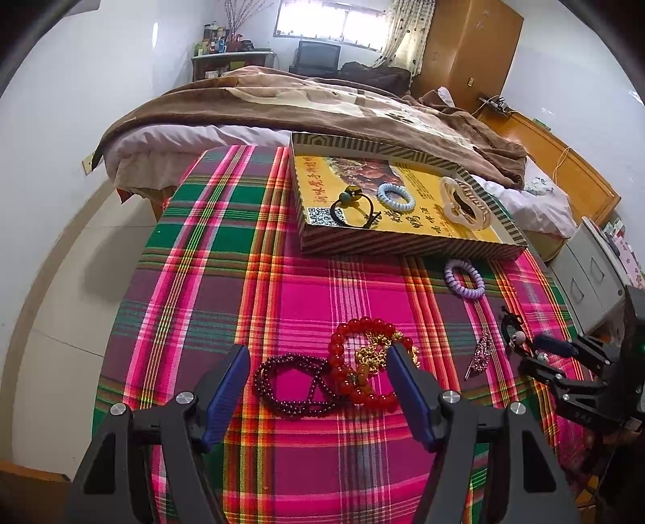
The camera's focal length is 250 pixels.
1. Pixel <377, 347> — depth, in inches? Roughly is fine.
Approximately 7 inches.
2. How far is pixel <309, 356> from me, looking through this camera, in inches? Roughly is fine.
6 inches or so.
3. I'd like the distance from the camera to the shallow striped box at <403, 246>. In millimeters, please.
Roughly 223 millimeters.
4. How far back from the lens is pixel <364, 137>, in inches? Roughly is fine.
I'd estimate 23 inches.
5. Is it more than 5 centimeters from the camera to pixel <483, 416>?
yes
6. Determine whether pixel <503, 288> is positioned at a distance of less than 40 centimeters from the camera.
yes
